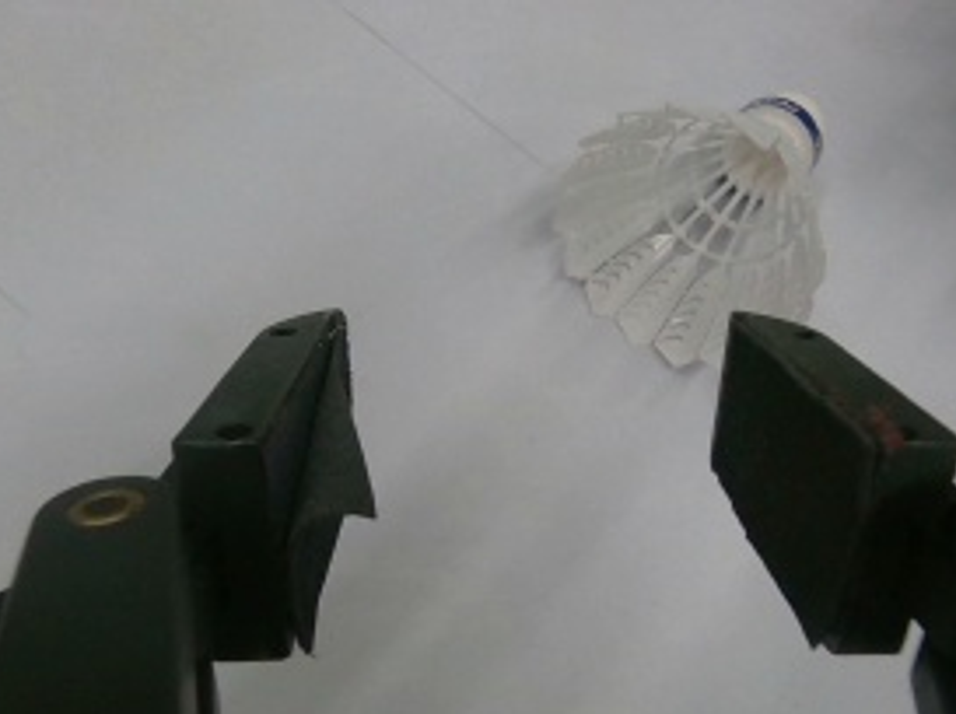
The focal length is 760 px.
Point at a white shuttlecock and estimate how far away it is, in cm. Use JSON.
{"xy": [684, 222], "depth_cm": 20.5}
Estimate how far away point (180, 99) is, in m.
0.197
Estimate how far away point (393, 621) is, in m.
0.164
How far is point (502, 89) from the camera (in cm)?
21.3
